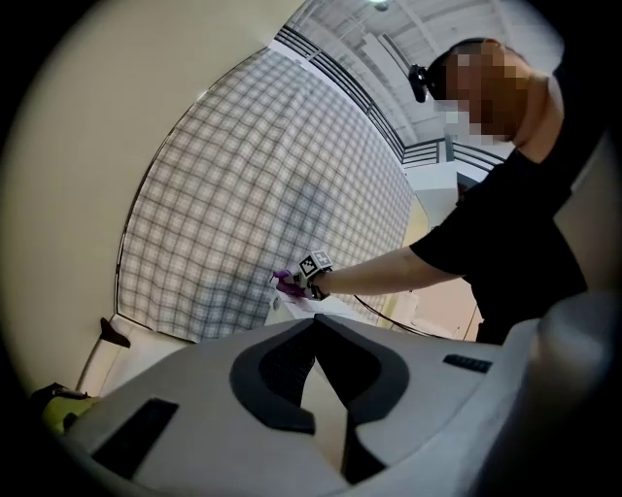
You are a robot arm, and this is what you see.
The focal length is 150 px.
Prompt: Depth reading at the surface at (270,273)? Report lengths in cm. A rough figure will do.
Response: 70 centimeters

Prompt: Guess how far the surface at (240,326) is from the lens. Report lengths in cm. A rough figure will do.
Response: 65 centimeters

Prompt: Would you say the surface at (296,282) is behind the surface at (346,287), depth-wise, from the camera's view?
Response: yep

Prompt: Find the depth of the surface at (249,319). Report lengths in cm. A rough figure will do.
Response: 67 centimeters

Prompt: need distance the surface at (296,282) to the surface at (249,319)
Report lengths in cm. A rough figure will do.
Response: 40 centimeters

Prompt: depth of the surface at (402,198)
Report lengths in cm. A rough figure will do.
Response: 136 centimeters

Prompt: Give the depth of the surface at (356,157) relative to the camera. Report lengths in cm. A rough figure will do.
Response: 91 centimeters

